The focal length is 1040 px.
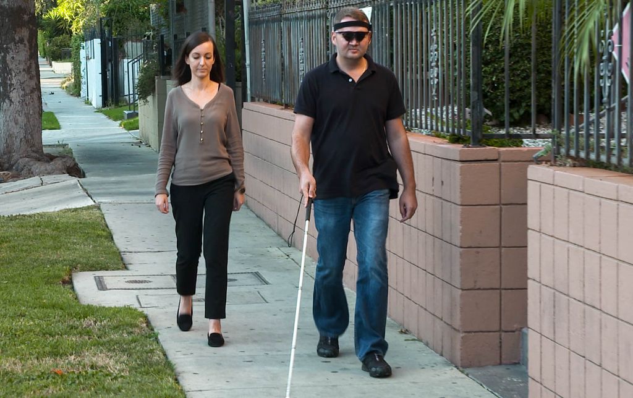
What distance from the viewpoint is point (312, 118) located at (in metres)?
5.70

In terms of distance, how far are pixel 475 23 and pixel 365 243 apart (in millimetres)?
1338

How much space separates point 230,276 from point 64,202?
4.82 metres

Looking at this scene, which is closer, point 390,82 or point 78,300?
point 390,82

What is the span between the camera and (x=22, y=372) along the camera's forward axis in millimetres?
5512

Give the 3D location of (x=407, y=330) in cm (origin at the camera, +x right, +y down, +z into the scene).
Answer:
(58, 84, 664)

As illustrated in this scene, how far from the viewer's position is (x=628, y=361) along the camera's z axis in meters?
3.87

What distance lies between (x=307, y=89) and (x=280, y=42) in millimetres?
5264

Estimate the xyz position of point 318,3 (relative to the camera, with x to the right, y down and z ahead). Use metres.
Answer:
(0.01, -1.72, 9.13)

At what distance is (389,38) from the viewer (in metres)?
7.28

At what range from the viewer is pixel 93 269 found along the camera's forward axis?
28.2 ft

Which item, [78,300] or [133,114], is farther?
[133,114]

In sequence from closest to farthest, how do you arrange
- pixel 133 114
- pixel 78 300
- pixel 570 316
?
1. pixel 570 316
2. pixel 78 300
3. pixel 133 114

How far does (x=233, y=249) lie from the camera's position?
9.81m

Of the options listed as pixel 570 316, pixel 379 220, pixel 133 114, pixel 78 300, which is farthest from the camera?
pixel 133 114

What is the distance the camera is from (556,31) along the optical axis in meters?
4.71

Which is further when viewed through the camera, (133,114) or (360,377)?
(133,114)

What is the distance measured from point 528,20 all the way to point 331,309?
1930mm

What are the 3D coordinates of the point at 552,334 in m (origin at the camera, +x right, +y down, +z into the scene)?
(1.03, 0.59, 4.55)

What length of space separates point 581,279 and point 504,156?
1506 millimetres

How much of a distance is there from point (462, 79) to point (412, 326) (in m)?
1.60

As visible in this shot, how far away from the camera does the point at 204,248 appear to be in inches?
252

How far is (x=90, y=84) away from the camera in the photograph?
36.7 metres
